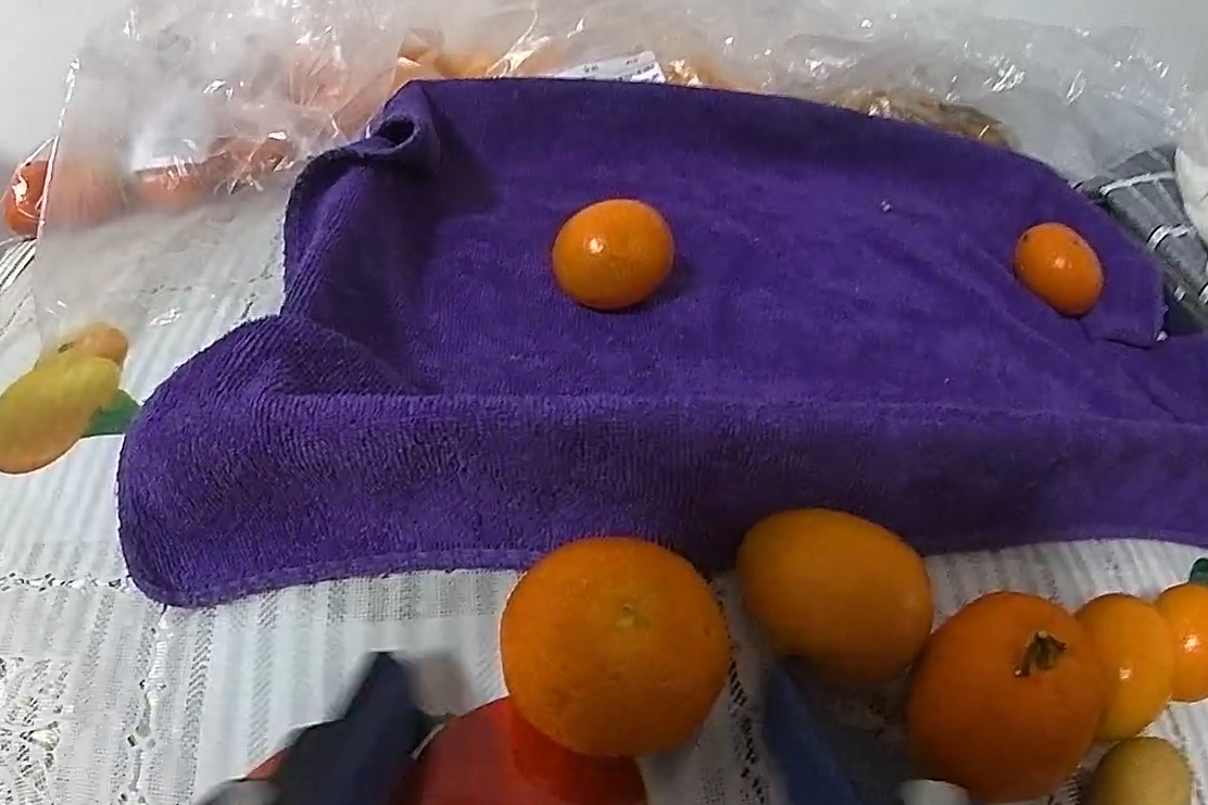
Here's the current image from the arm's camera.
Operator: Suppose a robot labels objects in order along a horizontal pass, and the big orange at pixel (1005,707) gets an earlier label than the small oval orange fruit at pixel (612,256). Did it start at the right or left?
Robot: right
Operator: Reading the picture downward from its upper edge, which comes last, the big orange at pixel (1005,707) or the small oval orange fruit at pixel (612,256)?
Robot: the big orange
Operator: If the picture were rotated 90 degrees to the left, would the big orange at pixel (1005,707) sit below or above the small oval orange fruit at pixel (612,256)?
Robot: above
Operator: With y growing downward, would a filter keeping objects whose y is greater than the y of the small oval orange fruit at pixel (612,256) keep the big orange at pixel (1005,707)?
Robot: yes
